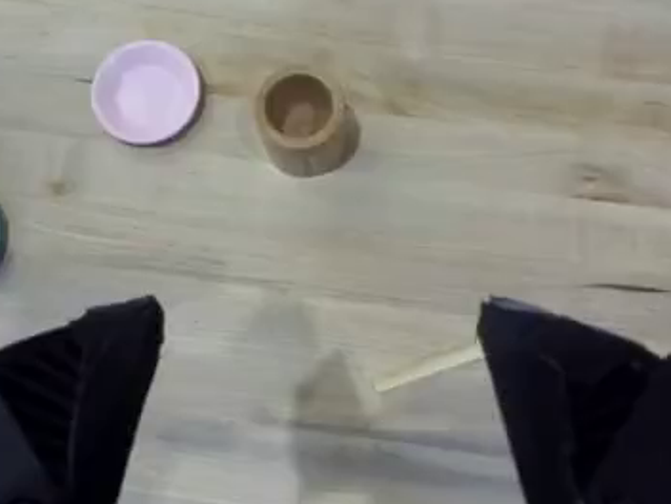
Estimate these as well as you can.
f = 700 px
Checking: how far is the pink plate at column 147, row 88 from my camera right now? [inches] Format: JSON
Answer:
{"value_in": 19.9}
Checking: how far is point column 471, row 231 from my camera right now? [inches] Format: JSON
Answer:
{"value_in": 19.0}
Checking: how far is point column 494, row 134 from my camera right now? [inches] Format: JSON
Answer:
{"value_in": 19.5}
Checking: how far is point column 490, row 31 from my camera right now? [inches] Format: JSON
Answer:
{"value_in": 20.1}
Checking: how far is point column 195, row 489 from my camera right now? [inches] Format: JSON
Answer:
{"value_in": 17.9}
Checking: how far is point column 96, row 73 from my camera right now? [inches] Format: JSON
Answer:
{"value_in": 19.8}
